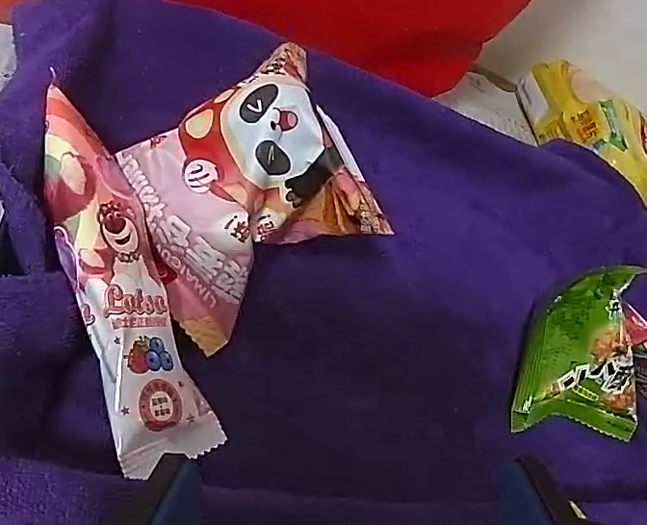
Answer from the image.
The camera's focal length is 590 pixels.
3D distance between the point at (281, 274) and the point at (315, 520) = 4.0 inches
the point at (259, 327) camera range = 7.9 inches
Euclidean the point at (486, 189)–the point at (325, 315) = 5.6 inches
